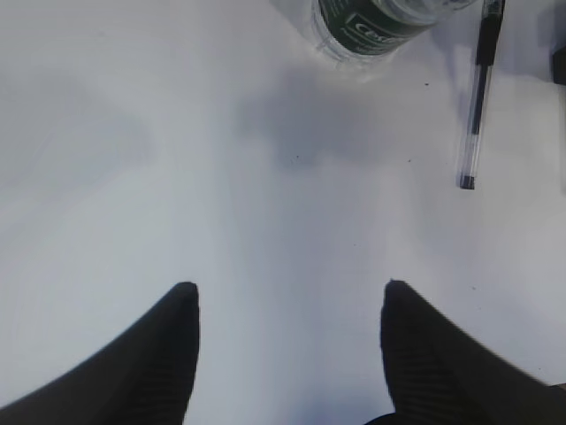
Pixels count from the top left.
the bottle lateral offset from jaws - right 3.5 cm
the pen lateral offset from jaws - right 13.6 cm
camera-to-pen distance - 29.2 cm
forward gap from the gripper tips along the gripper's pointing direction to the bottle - 13.8 cm
